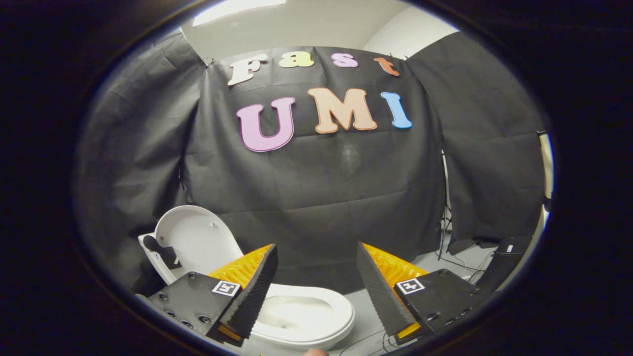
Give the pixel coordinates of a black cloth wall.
(321, 188)
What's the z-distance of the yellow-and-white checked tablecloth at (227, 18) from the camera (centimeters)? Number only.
Not in this picture.
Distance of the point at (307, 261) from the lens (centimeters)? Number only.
72
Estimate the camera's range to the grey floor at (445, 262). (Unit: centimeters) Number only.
73
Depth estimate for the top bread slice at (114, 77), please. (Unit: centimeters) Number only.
Not in this picture.
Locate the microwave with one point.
Can't see any microwave.
